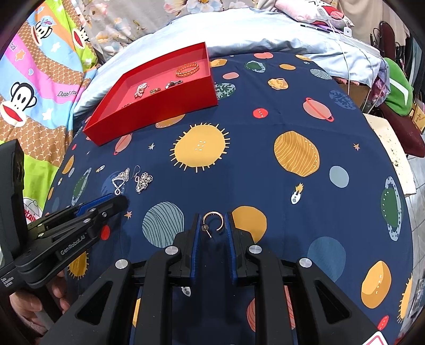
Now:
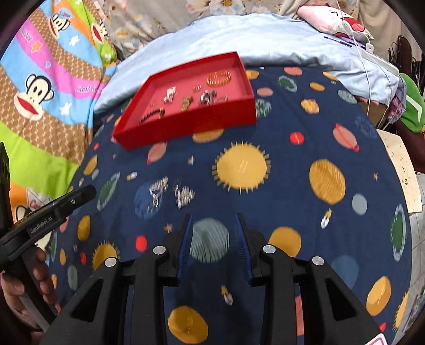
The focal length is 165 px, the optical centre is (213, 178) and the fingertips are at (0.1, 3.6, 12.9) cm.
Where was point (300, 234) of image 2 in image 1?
[265, 212]
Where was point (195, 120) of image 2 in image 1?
[156, 107]
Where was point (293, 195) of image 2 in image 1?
[255, 169]
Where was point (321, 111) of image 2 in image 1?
[289, 87]
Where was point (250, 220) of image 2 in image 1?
[207, 200]
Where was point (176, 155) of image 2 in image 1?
[139, 143]
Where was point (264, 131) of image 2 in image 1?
[225, 110]
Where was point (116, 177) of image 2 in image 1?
[88, 173]
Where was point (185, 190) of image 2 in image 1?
[144, 176]
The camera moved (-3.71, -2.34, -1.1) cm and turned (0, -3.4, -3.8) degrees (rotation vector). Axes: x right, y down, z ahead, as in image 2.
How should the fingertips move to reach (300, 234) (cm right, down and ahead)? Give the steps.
Same point in image 1: (265, 212)
Lens distortion: too large to triangulate
Depth ≈ 14.3 cm
Right of the camera ≈ 8.7 cm
Down from the camera ≈ 5.6 cm
Offset = (right, down, depth) − fingertips = (8.7, 5.6, 14.3) − (0.1, 3.6, 12.9) = (8.6, 2.0, 1.4) cm
Would closing now pinch that exact spot? no
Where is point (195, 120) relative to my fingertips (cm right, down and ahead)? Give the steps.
Same point in image 1: (156, 107)
Lens distortion: too large to triangulate
Depth ≈ 22.4 cm
Right of the camera ≈ -2.6 cm
Down from the camera ≈ -8.3 cm
Offset = (right, down, depth) − fingertips = (-2.6, -8.3, 22.4) − (0.1, 3.6, 12.9) = (-2.7, -11.9, 9.5) cm
Would closing now pinch that exact spot? no
